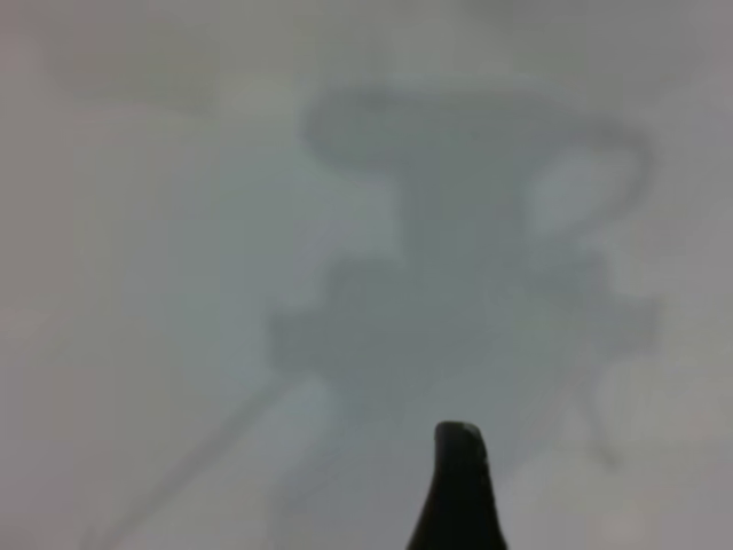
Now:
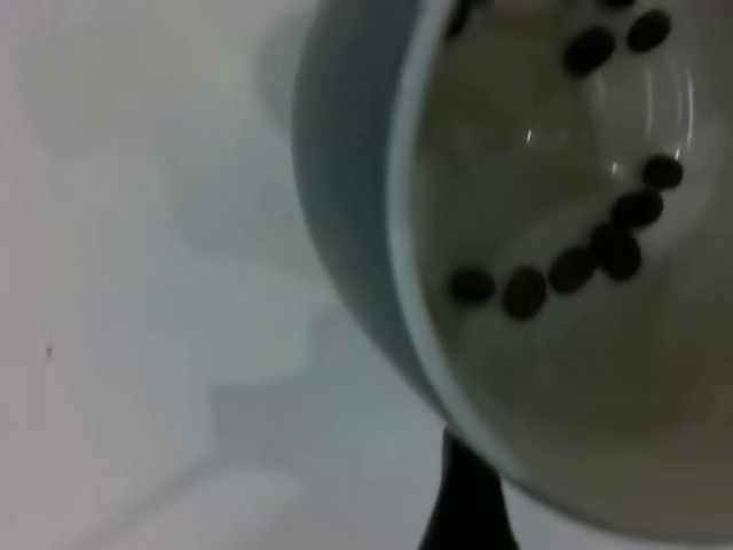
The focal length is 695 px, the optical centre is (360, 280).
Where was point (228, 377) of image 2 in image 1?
[373, 72]
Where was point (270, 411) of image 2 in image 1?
[406, 90]
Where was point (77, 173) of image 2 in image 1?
out of view
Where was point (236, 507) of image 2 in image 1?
[401, 166]
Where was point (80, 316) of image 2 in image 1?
[274, 52]
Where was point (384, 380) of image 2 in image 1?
[474, 48]
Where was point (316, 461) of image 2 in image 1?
[445, 119]
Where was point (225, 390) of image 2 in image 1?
[373, 82]
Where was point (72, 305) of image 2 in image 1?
[268, 45]
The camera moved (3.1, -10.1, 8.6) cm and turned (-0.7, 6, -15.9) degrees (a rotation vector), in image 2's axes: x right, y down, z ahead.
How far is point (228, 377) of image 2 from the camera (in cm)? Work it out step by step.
Same point in image 1: (373, 72)
Lens distortion: small
With the camera's turn undone = (373, 72) rotated by (0.7, -6, 15.9) degrees = (359, 65)
Disparity in y = 65 - 377 = -312 px
Pixels from centre = 65 - 280 = -215 px
Depth = (focal length × move down - pixels from centre × move ahead) / disparity = (695 × (-10.1) - (-215) × 8.6) / (-312) = (-7019.5 - (-1849)) / (-312) = -5170.5 / (-312) = 16.6 cm
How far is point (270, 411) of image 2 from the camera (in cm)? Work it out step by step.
Same point in image 1: (406, 90)
Lens distortion: small
With the camera's turn undone = (406, 90) rotated by (0.7, -6, 15.9) degrees = (385, 92)
Disparity in y = 92 - 411 = -319 px
Pixels from centre = 92 - 280 = -188 px
Depth = (focal length × move down - pixels from centre × move ahead) / disparity = (695 × (-10.1) - (-188) × 8.6) / (-319) = (-7019.5 - (-1616.8)) / (-319) = -5402.7 / (-319) = 16.9 cm
